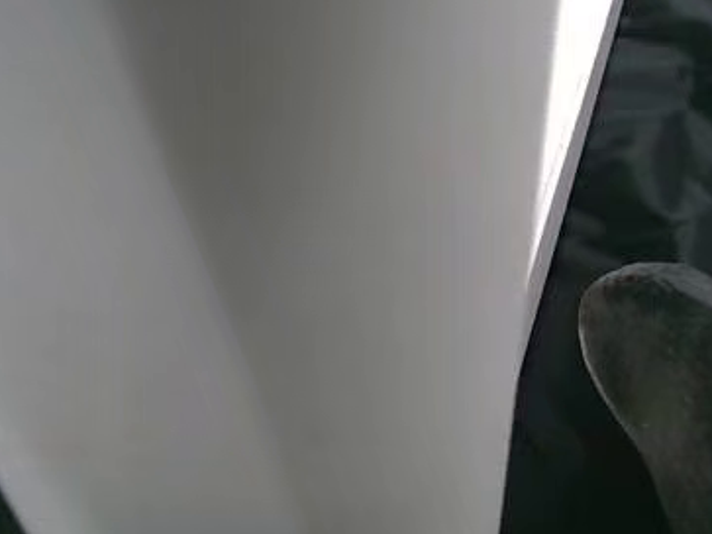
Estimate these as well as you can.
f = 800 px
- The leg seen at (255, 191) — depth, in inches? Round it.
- Roughly 2 inches from the viewpoint.
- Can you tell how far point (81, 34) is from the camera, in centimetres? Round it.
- About 4 centimetres from the camera.
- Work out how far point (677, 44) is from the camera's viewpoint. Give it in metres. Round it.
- That's 0.37 metres.
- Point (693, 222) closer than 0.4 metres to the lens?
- Yes
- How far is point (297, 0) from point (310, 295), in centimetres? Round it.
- Roughly 2 centimetres.
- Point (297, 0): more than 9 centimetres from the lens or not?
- No
